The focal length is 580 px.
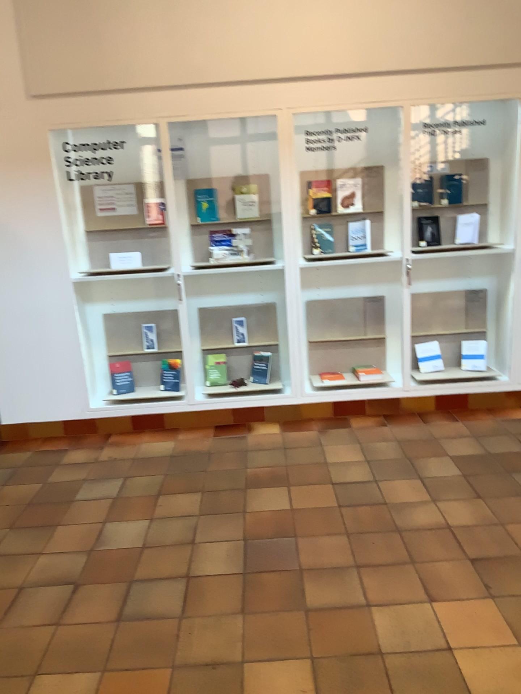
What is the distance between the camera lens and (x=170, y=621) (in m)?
2.27

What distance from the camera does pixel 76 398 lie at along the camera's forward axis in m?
4.22

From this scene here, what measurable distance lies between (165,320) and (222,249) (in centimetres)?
77

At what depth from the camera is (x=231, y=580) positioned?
2488 mm

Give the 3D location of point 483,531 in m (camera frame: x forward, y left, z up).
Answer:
(2.73, -1.06, -0.91)

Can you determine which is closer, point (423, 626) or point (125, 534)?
point (423, 626)

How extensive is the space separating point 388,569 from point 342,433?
1509mm

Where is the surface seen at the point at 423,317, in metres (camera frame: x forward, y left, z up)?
(4.47, -1.27, 0.17)

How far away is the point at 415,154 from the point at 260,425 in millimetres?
2268

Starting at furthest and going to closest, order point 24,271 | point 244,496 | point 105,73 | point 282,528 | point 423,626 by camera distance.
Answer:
point 24,271 > point 105,73 > point 244,496 > point 282,528 > point 423,626

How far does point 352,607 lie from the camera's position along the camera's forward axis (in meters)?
2.28

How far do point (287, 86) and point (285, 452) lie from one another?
2350mm

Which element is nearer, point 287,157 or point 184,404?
point 287,157

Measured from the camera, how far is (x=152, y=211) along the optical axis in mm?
4230

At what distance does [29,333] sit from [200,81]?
6.82ft

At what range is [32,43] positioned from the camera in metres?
3.61

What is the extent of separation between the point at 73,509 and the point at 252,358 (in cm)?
183

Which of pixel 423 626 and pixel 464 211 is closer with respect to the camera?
pixel 423 626

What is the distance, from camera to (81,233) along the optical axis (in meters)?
4.25

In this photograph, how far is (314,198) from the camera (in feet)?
13.9

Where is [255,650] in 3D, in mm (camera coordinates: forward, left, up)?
(2104, 16, -1137)

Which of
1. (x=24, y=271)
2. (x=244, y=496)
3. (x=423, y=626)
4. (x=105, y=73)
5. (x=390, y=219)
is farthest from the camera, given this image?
(x=390, y=219)

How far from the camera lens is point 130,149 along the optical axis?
4.18 meters
